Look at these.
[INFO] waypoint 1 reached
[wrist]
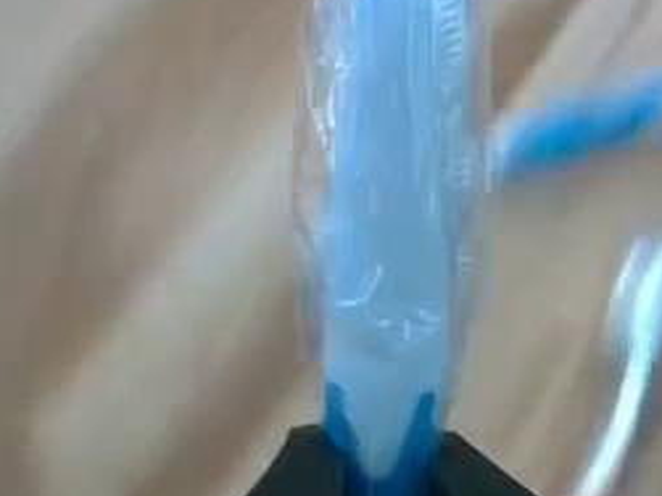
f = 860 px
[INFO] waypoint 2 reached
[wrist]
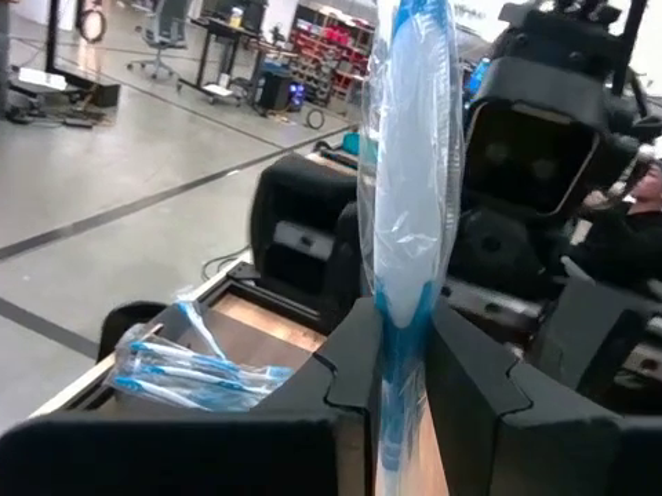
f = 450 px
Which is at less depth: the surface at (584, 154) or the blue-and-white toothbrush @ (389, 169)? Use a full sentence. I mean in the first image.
Between the surface at (584, 154) and the blue-and-white toothbrush @ (389, 169), the one that comes first in depth is the blue-and-white toothbrush @ (389, 169).
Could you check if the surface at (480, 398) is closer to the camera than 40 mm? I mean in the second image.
Nope
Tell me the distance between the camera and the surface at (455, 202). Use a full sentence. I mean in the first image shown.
Measured from the camera, the surface at (455, 202) is 89 mm away.
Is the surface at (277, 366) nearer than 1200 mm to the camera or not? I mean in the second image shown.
Yep
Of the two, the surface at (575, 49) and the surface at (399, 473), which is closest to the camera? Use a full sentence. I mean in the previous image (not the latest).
In the depth comparison of the surface at (575, 49) and the surface at (399, 473), the closer one is the surface at (399, 473).
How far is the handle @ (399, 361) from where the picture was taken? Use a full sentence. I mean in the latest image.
The distance from the camera to the handle @ (399, 361) is 98 mm.
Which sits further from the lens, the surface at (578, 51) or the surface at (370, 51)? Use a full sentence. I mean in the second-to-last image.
Of the surface at (370, 51) and the surface at (578, 51), the one sitting further away is the surface at (578, 51).
